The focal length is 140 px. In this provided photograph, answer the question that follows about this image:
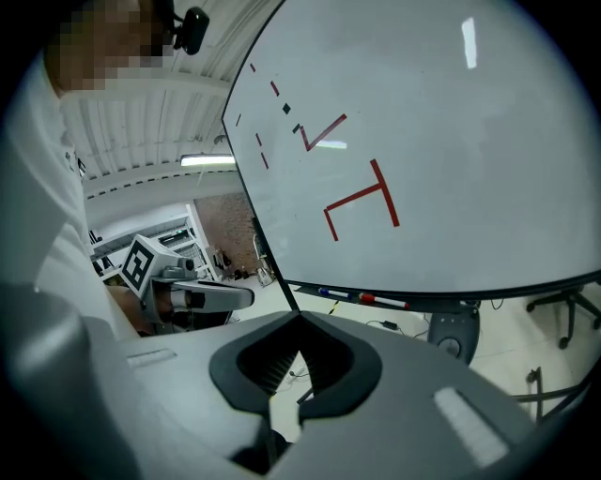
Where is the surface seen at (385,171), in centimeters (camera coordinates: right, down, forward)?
(14.0, -11.4, 20.1)

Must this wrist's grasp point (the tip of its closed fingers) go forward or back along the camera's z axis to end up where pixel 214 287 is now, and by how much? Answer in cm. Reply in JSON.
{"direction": "forward", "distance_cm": 5.6}

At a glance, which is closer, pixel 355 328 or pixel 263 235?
pixel 355 328

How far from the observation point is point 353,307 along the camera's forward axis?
4.514 ft

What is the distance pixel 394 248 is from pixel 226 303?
0.28 m

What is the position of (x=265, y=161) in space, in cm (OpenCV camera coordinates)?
(-11.8, -25.5, 42.1)

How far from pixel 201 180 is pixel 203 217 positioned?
10.476 feet

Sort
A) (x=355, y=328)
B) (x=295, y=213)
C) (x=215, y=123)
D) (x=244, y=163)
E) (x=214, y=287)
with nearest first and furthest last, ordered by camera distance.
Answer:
(x=355, y=328)
(x=214, y=287)
(x=295, y=213)
(x=244, y=163)
(x=215, y=123)

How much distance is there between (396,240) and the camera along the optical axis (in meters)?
0.23

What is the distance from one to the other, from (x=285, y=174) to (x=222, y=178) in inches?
138.28

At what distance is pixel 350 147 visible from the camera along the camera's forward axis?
0.23 meters

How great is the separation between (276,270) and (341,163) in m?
0.52

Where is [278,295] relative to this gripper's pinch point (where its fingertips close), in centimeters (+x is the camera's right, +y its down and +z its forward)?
(-43.7, 104.0, 250.7)

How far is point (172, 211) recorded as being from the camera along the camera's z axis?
9.236ft

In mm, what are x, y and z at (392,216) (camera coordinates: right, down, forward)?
(158, -41, 221)

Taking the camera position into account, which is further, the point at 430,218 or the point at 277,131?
the point at 277,131

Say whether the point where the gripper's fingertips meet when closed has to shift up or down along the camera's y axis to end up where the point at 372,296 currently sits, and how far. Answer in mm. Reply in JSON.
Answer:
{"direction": "down", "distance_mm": 75}

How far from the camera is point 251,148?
1.485ft

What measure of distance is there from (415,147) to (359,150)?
0.312ft

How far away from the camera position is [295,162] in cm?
33.5

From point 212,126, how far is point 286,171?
2.33 m

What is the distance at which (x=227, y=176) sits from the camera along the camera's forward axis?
315.1 centimetres

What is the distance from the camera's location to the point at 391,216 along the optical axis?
222mm

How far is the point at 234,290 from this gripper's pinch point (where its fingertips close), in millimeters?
98

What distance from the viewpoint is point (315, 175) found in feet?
1.01

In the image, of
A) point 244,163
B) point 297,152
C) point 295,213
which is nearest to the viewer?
point 297,152

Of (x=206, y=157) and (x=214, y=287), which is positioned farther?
(x=206, y=157)
